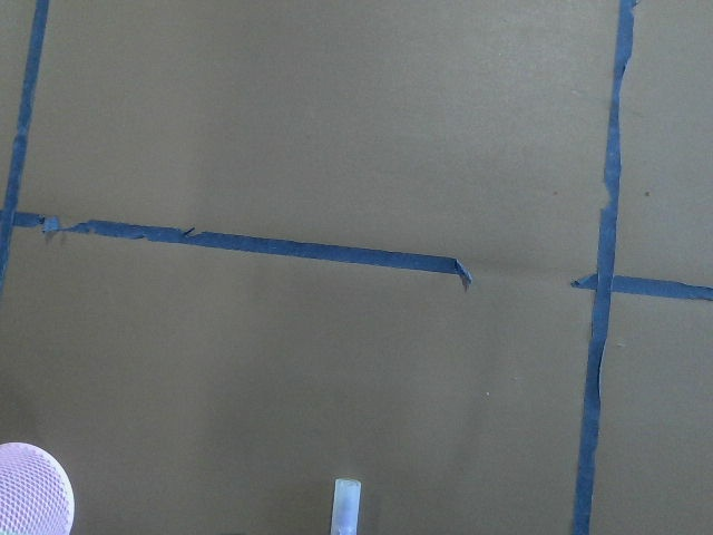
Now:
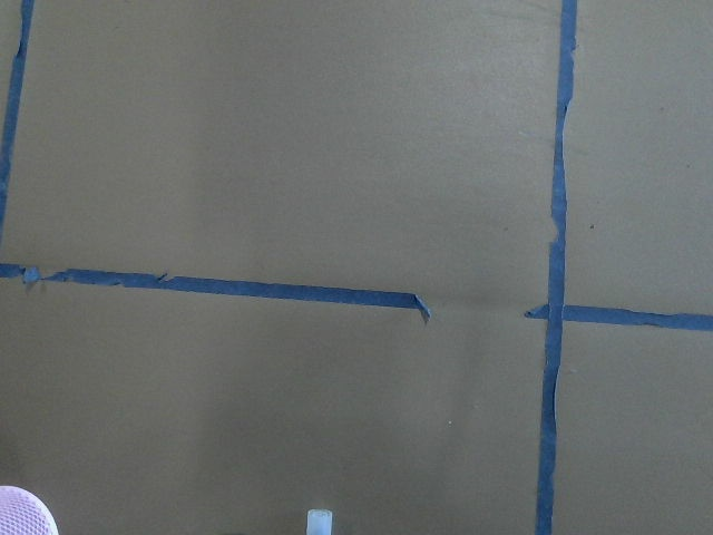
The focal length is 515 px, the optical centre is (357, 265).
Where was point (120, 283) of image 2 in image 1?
[144, 237]
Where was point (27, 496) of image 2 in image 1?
[41, 454]
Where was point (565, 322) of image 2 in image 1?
[614, 294]
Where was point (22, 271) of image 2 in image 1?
[42, 220]
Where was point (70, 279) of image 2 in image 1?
[92, 230]
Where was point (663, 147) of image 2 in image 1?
out of view
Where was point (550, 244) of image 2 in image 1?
[602, 211]
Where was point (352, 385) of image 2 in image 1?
[385, 351]
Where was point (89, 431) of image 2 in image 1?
[108, 390]
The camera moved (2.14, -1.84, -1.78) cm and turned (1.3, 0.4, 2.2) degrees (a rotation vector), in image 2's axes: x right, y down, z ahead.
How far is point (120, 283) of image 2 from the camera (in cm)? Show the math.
Same point in image 1: (144, 237)
Lens distortion: small
With the camera's turn undone = (144, 237) rotated by (-1.3, -0.4, -2.2) degrees = (139, 257)
Shift in y = 257 - 283 = -26 px
Pixels from centre = 257 - 265 = -8 px
Depth = (focal length × move down - pixels from centre × move ahead) / shift = (515 × (-1.84) - (-8) × (-1.78)) / (-26) = (-947.6 - 14.24) / (-26) = -961.84 / (-26) = 37.0 cm
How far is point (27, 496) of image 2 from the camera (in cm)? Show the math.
Same point in image 1: (41, 454)
Lens distortion: small
With the camera's turn undone = (41, 454) rotated by (-1.3, -0.4, -2.2) degrees = (41, 480)
Shift in y = 480 - 496 = -16 px
Pixels from centre = 480 - 265 = 215 px
Depth = (focal length × move down - pixels from centre × move ahead) / shift = (515 × (-1.84) - 215 × (-1.78)) / (-16) = (-947.6 - (-382.7)) / (-16) = -564.9 / (-16) = 35.3 cm
